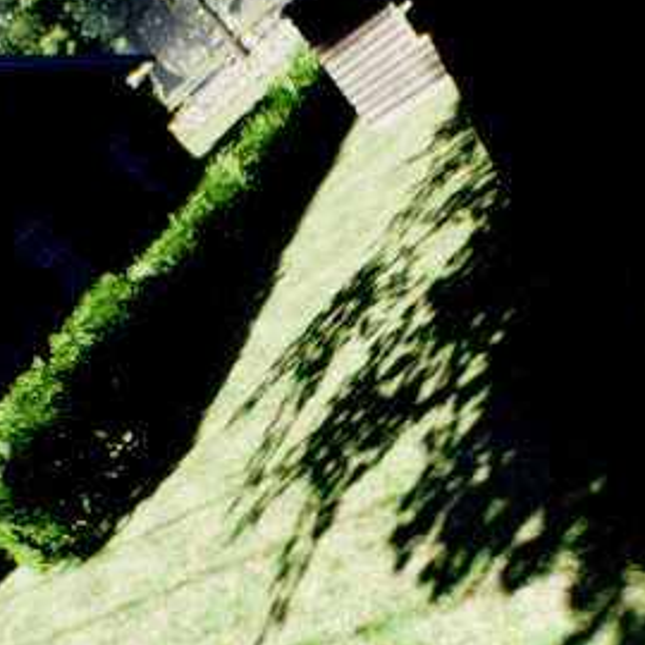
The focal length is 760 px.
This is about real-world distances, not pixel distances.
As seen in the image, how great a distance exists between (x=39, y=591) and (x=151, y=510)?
2354 millimetres

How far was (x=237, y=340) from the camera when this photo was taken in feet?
46.1

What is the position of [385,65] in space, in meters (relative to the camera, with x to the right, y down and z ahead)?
(1.46, -5.62, 17.45)

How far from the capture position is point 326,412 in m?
9.57

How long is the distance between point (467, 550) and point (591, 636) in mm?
1465

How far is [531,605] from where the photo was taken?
5.21 meters

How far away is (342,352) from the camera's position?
1057 centimetres

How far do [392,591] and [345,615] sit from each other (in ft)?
1.69

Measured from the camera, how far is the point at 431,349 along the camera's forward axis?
29.4 feet

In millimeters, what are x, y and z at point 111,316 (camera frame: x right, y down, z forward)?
(-3529, -41, 13127)

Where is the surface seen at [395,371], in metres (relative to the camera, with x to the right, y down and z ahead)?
(0.90, 0.62, 9.14)

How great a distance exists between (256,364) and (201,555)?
4.10 m

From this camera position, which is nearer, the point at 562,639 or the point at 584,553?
the point at 562,639

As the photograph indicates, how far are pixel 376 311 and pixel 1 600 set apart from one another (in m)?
7.69

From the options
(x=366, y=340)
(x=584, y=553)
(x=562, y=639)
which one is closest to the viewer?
(x=562, y=639)

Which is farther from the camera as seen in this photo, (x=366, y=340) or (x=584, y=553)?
(x=366, y=340)

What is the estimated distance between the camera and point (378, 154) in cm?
1708

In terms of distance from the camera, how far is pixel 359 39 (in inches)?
681

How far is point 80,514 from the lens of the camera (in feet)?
36.4

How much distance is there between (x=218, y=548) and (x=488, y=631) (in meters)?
4.29

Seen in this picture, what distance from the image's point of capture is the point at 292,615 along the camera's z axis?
6.95m

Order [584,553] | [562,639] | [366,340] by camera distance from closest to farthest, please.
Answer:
[562,639]
[584,553]
[366,340]
